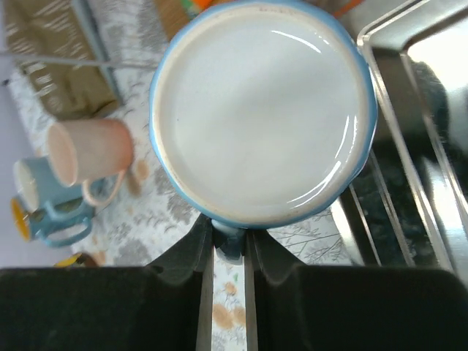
Input: After a horizontal flip of the picture, which one should I tell a viewer is the rightmost, the light blue mug near column 264, row 104 or the pale mug near column 88, row 150?
Output: The pale mug.
Input: Sorting the pale mug near column 88, row 150 and the light blue mug near column 264, row 104 by pixel x in descending order, which comes first, the light blue mug near column 264, row 104 or the pale mug near column 88, row 150?
Output: The light blue mug.
Input: If a radar at the camera scanned the scene, which of the light blue mug near column 264, row 104 or the pale mug near column 88, row 150 would give the longer echo delay?
Output: The pale mug.
